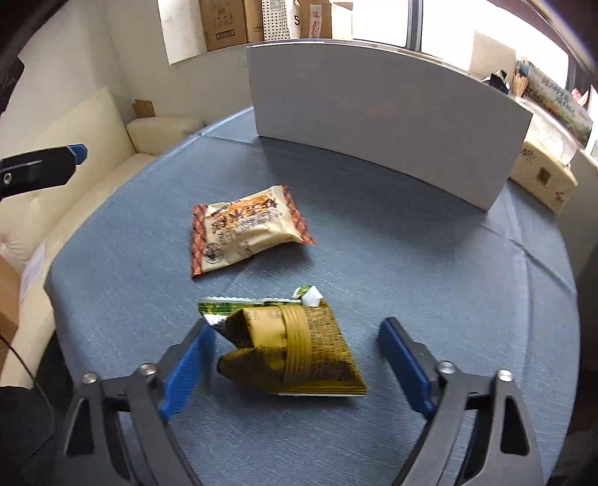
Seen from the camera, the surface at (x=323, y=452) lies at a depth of 8.1 cm.
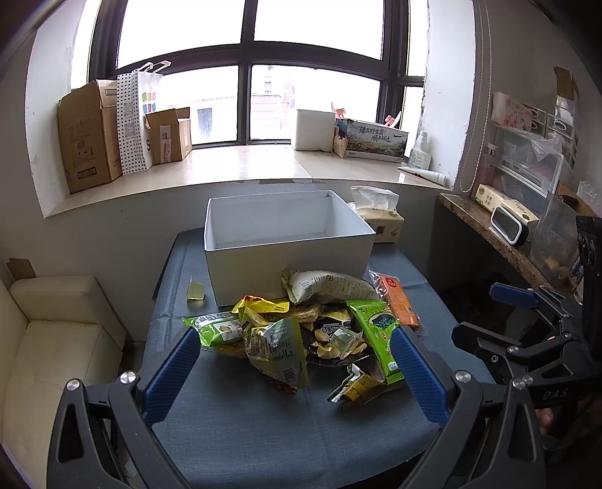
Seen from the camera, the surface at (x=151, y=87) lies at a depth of 57.5 cm.
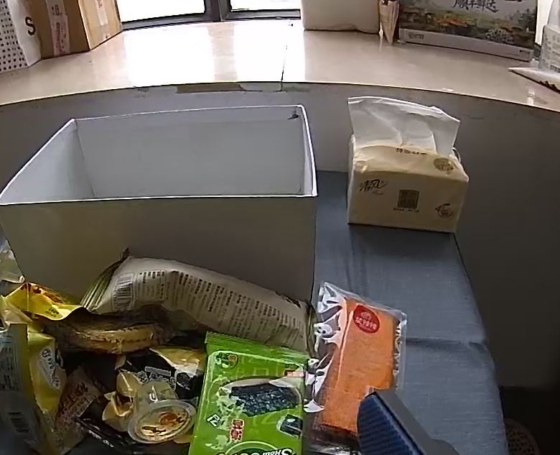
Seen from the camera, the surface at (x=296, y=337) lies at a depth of 33.7 cm.
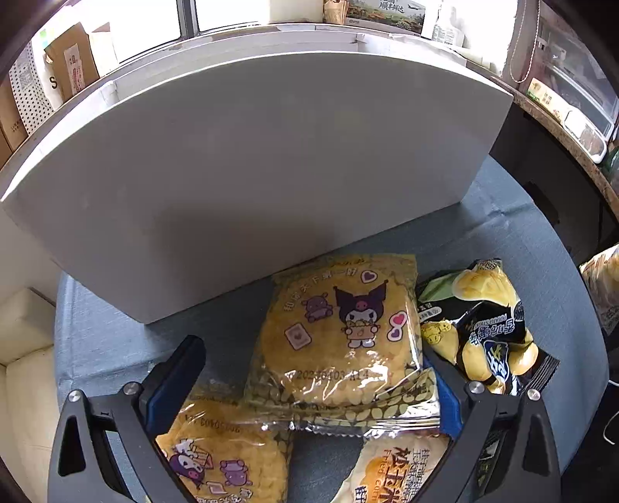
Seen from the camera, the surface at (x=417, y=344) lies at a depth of 8.6 cm.
